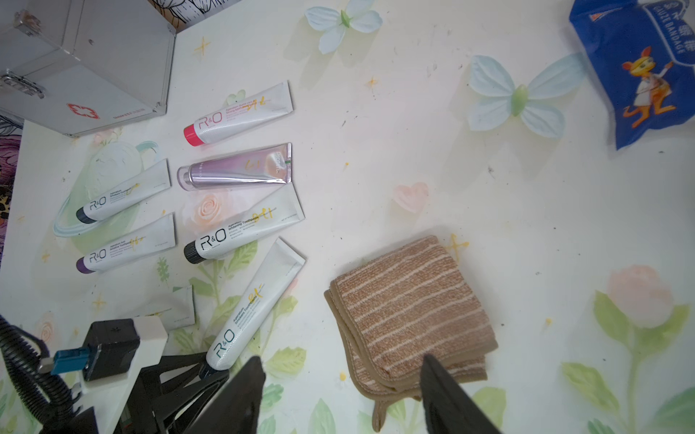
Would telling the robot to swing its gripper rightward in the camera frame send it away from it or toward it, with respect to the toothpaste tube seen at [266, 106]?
away from it

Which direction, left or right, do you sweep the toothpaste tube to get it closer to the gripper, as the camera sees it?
right

